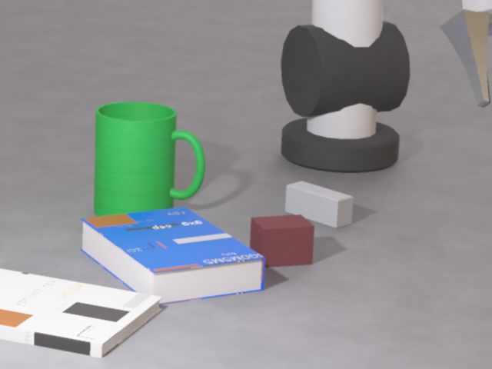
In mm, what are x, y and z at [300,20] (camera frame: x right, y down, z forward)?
(94, -284, 2936)

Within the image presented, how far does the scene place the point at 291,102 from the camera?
206.0 centimetres

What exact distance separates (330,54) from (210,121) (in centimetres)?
29.2

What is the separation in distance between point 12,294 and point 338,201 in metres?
0.413

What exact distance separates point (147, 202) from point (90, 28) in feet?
3.409

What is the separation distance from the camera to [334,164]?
201.5cm

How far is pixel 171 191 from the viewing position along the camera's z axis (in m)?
1.812

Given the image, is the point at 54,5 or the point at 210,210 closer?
the point at 210,210

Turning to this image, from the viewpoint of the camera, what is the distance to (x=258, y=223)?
5.525ft

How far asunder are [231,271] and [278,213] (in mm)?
269

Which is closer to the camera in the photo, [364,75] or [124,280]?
[124,280]

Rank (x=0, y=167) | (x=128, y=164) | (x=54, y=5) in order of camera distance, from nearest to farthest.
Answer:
1. (x=128, y=164)
2. (x=0, y=167)
3. (x=54, y=5)

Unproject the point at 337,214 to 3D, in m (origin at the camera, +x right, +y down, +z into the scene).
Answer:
(0.097, 0.031, 1.805)

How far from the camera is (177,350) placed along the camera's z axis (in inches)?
57.57

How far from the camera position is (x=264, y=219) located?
5.567 ft

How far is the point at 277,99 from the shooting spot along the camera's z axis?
7.761ft

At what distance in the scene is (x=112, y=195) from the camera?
1792 millimetres

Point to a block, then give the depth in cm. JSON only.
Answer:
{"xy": [319, 204], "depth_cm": 182.1}
